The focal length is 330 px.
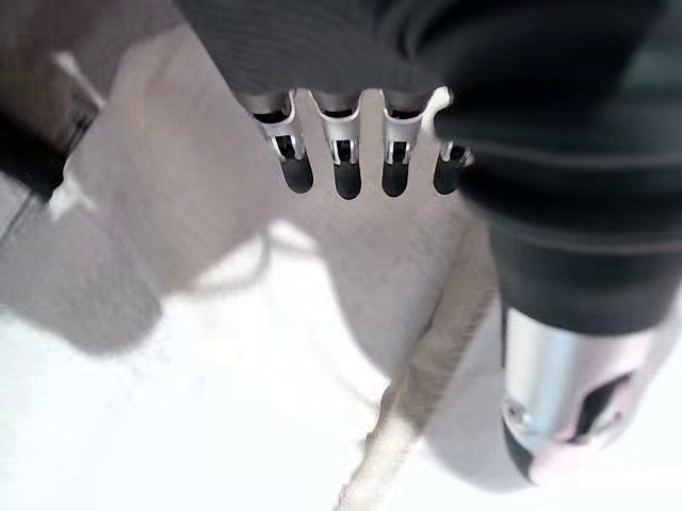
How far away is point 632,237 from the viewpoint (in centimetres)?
5.2

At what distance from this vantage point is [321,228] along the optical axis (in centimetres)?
23.3

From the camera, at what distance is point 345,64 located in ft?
0.221

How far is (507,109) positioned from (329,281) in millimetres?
181

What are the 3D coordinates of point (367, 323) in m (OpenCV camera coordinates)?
(0.012, 0.032, 0.217)

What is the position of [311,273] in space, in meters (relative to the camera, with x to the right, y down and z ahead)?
(-0.025, -0.001, 0.230)

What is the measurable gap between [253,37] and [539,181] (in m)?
0.062

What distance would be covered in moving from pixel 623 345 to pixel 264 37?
100 mm

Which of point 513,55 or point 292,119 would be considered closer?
point 513,55

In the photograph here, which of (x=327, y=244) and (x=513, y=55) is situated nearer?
(x=513, y=55)

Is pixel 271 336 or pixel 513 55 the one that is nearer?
pixel 513 55

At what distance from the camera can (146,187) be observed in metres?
0.277

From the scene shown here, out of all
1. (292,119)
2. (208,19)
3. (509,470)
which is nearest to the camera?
(208,19)

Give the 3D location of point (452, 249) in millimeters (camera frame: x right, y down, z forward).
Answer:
(65, -16, 209)

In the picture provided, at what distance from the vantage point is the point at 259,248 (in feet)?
0.794

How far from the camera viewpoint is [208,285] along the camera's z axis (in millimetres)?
247

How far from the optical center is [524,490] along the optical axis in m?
0.186

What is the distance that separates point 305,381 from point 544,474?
146 mm

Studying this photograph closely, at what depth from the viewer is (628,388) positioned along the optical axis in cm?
8.6

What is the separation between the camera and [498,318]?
7.41 inches

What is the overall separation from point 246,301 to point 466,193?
0.199m

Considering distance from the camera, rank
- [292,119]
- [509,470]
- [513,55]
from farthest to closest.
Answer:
[509,470]
[292,119]
[513,55]

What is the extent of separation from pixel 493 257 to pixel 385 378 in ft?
0.511
